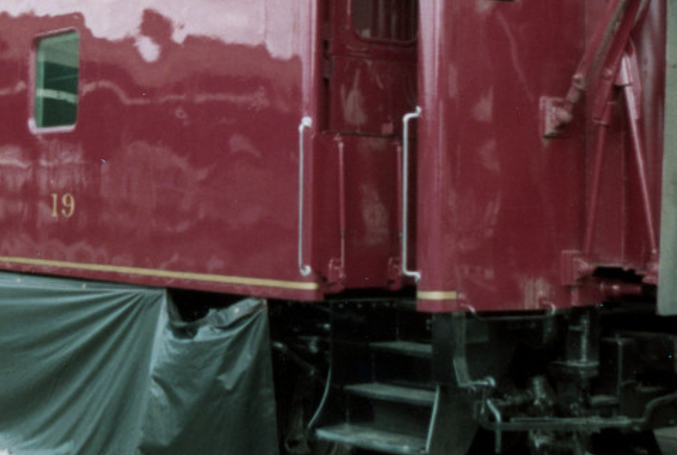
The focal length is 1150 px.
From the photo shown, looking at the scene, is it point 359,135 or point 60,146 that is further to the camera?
point 60,146

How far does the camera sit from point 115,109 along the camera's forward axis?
6126 millimetres

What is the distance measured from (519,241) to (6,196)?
3.51m

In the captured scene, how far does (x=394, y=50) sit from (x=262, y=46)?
64cm

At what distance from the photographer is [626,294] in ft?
16.6

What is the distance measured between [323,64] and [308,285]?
98cm

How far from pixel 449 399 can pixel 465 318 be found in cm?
36

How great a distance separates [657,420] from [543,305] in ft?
2.82

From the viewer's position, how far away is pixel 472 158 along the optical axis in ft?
15.6

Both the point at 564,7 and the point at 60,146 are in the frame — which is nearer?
the point at 564,7

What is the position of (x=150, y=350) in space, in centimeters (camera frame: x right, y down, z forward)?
(-95, 62, 584)

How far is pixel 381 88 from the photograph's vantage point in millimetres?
5402

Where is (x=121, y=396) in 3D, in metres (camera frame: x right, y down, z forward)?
(-1.14, 0.88, 6.03)

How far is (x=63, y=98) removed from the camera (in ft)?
21.6

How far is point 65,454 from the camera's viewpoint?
6.30 meters

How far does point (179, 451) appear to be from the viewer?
5.49 meters

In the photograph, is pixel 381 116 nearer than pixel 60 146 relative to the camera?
Yes

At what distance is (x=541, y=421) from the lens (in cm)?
489

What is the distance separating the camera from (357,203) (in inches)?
206

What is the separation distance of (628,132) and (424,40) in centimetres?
96

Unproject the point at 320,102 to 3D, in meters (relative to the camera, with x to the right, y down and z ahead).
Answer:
(-0.08, -0.55, 5.12)
